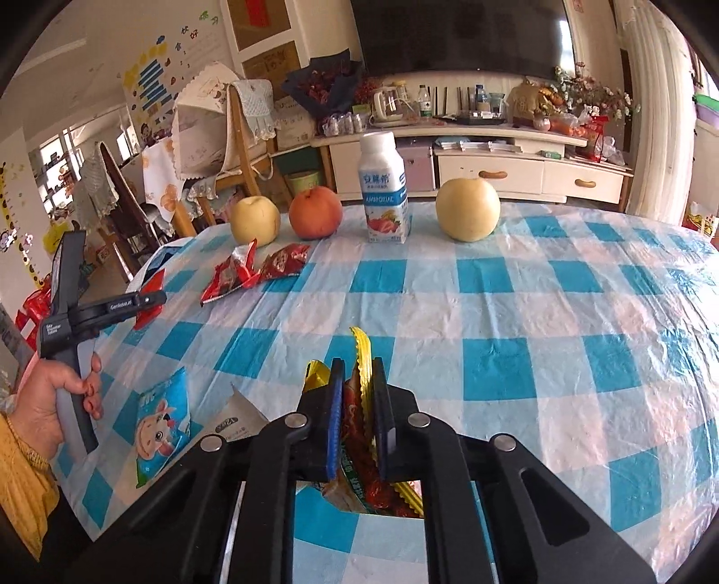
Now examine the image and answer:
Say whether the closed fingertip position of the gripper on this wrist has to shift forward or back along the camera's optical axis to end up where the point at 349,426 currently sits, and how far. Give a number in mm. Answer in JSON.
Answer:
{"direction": "back", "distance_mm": 36}

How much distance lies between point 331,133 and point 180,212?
0.925m

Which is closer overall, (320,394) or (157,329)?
(320,394)

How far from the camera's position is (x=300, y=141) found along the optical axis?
4.633 feet

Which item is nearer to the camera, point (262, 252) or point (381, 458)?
point (381, 458)

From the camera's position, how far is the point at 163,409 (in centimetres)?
17.5

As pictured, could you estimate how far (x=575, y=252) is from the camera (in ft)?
0.869

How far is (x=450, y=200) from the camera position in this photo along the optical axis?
0.962ft

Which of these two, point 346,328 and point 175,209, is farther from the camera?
point 175,209

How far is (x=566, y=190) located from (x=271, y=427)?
1.604 meters

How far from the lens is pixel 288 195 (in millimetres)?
1702

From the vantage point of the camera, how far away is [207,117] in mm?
1099

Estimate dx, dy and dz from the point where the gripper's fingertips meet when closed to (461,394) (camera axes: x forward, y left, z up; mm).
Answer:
(49, -69, -32)

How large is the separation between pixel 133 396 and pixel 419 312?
32.5 centimetres

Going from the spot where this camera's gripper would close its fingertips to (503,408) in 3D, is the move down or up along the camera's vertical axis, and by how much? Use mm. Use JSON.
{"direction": "down", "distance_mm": 40}

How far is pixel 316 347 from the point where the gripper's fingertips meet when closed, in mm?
116

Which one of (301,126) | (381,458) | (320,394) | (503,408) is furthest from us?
(301,126)

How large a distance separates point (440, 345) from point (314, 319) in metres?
0.121

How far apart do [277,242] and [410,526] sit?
395 mm

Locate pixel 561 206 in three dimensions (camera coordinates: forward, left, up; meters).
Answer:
(0.352, -0.330, 0.150)

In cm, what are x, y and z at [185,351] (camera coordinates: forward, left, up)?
(26.1, 19.6, -6.0)

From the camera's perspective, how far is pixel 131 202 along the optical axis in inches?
38.57

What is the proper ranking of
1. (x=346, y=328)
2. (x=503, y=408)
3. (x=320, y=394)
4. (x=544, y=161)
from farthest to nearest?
(x=544, y=161) > (x=346, y=328) > (x=503, y=408) > (x=320, y=394)

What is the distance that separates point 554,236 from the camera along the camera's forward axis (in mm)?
296

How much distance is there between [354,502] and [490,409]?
4.68 inches

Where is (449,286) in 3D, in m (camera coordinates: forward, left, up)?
(0.265, -0.087, 0.010)

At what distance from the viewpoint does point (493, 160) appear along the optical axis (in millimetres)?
1118
